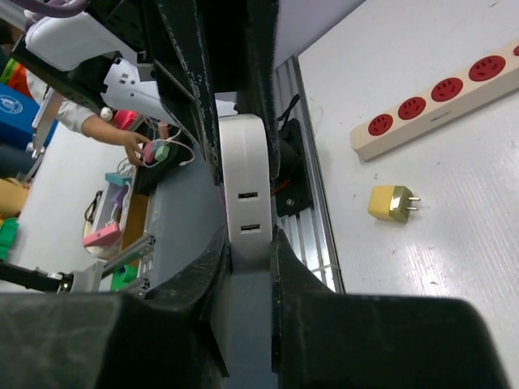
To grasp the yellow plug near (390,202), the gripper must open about 5 centimetres.
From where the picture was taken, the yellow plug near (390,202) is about 40 centimetres away.
